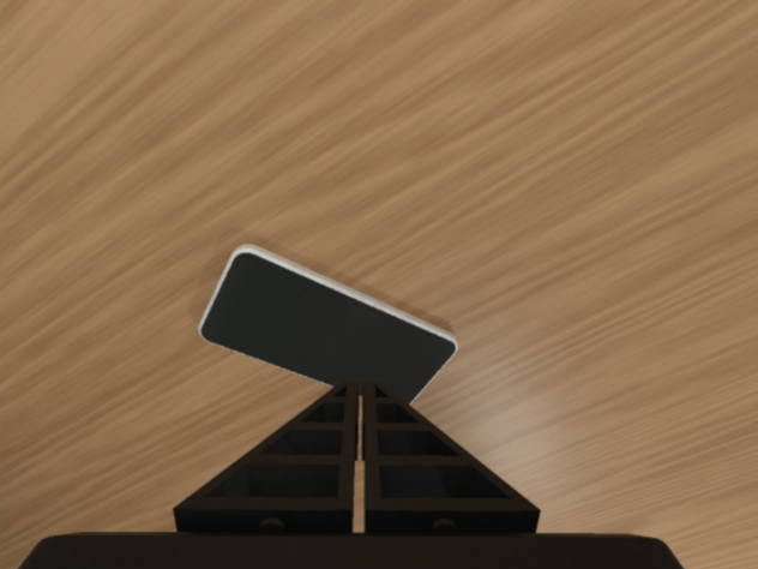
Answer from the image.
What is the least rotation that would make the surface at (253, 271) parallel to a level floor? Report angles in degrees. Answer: roughly 0 degrees
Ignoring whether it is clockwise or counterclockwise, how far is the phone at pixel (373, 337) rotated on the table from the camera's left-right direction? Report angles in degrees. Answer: roughly 31 degrees
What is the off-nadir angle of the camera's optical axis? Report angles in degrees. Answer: roughly 33 degrees
